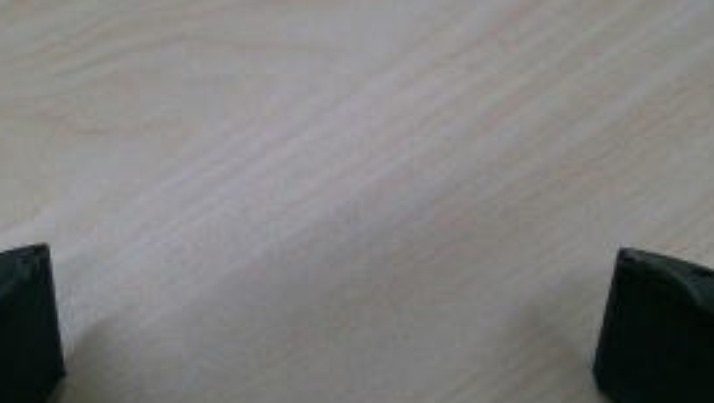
> Are the camera and the point at (191,106) separated by more than 50 millimetres?
A. No B. Yes
B.
> What depth would a depth sensor at the camera report for the point at (127,64)?
A. 60 millimetres B. 28 millimetres C. 128 millimetres
C.
> Is the point at (159,341) nearer than 57 millimetres to the camera or not?
A. No B. Yes
A.
> What's the depth to the point at (491,104)?
A. 132 millimetres B. 78 millimetres
A.
> What's the range from the camera to the point at (659,80)?
A. 328 millimetres B. 92 millimetres C. 140 millimetres D. 215 millimetres
C.
> camera to the point at (330,391) distance pls
A. 320 millimetres B. 177 millimetres C. 98 millimetres
C.
> Distance of the point at (90,164) from the lens?
A. 226 millimetres B. 447 millimetres C. 114 millimetres
C.
